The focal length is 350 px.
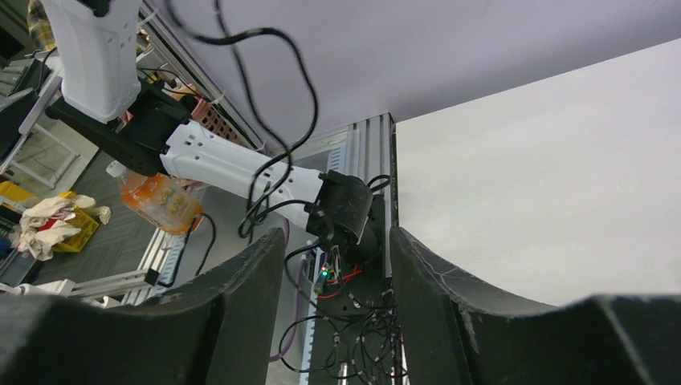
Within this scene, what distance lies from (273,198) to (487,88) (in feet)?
1.53

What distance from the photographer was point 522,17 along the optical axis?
0.54m

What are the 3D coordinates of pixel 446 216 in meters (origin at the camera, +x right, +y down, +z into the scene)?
(0.156, 0.032, 0.501)

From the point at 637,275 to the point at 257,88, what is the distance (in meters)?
0.65

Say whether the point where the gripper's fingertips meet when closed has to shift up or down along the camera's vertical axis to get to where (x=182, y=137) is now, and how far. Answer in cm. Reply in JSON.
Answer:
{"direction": "up", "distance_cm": 8.5}

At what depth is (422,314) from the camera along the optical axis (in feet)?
0.29

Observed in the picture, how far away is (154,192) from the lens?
662mm

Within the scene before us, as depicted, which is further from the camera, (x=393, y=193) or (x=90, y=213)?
(x=90, y=213)

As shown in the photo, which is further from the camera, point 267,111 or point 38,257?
point 38,257

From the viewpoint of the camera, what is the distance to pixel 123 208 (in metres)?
2.75

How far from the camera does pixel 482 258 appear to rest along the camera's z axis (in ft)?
1.45

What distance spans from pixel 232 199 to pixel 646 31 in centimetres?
79.6

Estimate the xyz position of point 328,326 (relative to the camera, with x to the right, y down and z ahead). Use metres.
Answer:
(-0.015, 0.182, 0.473)

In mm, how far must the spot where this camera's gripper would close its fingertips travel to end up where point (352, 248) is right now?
322

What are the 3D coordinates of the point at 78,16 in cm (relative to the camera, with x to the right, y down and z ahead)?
(-20.2, -13.8, 26.7)

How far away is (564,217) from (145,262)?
0.79 meters

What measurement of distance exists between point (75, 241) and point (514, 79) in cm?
312.8

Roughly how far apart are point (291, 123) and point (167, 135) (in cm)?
36.1

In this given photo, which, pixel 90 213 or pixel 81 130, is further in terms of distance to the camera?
pixel 90 213

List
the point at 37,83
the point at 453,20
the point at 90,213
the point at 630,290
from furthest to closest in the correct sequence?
the point at 90,213 > the point at 453,20 > the point at 37,83 > the point at 630,290

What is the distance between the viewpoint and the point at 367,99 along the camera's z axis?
68.9cm

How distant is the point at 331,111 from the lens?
2.370 feet

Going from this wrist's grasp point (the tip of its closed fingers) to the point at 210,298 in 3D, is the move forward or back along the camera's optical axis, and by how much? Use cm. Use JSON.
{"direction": "back", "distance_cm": 7.6}

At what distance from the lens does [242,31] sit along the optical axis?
60.3 cm

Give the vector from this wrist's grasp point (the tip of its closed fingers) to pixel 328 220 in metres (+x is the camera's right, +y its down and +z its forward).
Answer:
(-0.010, 0.014, 0.256)

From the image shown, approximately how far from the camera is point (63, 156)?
3844mm

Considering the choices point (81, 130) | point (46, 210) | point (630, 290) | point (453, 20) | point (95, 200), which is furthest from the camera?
point (95, 200)
